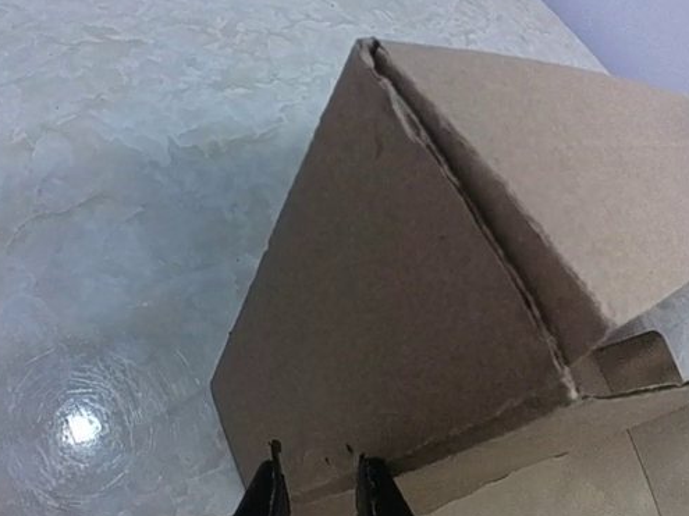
Of the pair the surface at (63, 427) and the surface at (155, 270), the one farther out is the surface at (155, 270).
Of the pair the surface at (294, 168) and the surface at (493, 24), the one farther out is the surface at (493, 24).
Of the pair the surface at (152, 498) and the surface at (48, 207), the one farther out is the surface at (48, 207).
From where the picture was taken, the surface at (36, 67) is about 0.26 metres away.
Going straight from the surface at (63, 427) to the surface at (493, 24) covers 0.58 metres.
The 3D distance between the surface at (155, 270) and the surface at (48, 207) comes to 0.07 metres.
Taking depth into account, the surface at (36, 67) and the surface at (152, 498) are 0.26 metres apart.
